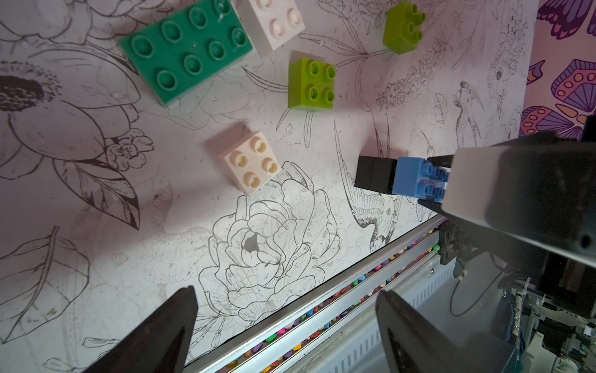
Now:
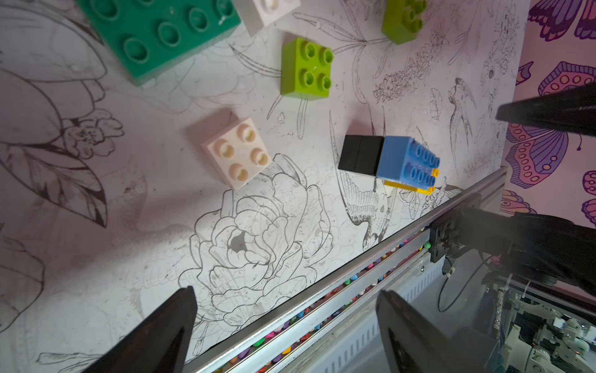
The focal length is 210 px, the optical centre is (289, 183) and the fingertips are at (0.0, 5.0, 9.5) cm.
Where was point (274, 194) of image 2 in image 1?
[283, 199]
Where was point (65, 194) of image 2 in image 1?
[106, 201]
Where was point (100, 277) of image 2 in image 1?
[133, 273]
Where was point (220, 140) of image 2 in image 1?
[235, 152]
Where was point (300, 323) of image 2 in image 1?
[309, 321]
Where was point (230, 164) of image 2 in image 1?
[244, 173]
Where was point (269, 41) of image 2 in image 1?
[277, 60]
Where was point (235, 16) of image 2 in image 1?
[248, 44]
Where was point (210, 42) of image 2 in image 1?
[226, 67]
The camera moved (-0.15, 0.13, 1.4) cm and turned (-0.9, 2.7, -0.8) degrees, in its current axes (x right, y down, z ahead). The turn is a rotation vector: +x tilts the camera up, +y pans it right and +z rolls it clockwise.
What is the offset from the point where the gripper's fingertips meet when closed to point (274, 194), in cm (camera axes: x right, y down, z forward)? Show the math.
Same point in image 1: (283, 199)
Lens distortion: small
With the camera's turn undone = (283, 199) rotated by (0.9, -2.7, 0.8) degrees = (273, 196)
Disparity in y = 196 - 194 = 2 px, too small to triangulate
Depth by eye ≈ 16.9 cm
Right of the camera = (x - centre x) × depth / focal length = (274 - 289) × 16.9 / 210 = -1.2 cm
Down from the camera = (y - centre y) × depth / focal length = (194 - 183) × 16.9 / 210 = 0.9 cm
Offset = (right, down, depth) - fingertips = (-1.2, 0.9, 16.9) - (0.0, 5.0, 9.5) = (-1.2, -4.1, 7.4) cm
Between the fingers? no
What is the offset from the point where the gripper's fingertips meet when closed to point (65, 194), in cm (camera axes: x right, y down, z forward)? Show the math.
Same point in image 1: (106, 201)
Lens distortion: small
With the camera's turn undone = (106, 201) rotated by (0.9, -2.7, 0.8) degrees = (88, 196)
Disparity in x = 88 - 65 = 23 px
Pixels from centre = 88 - 289 = -201 px
Depth = (focal length × move right - pixels from centre × move ahead) / disparity = (210 × (-0.15) - (-201) × 1.4) / 23 = (-31.5 - (-281.4)) / 23 = 249.9 / 23 = 10.9 cm
Right of the camera = (x - centre x) × depth / focal length = (65 - 289) × 10.9 / 210 = -11.6 cm
Down from the camera = (y - centre y) × depth / focal length = (194 - 183) × 10.9 / 210 = 0.6 cm
Offset = (right, down, depth) - fingertips = (-11.6, 0.6, 10.9) - (0.0, 5.0, 9.5) = (-11.6, -4.4, 1.4) cm
Between the fingers? no
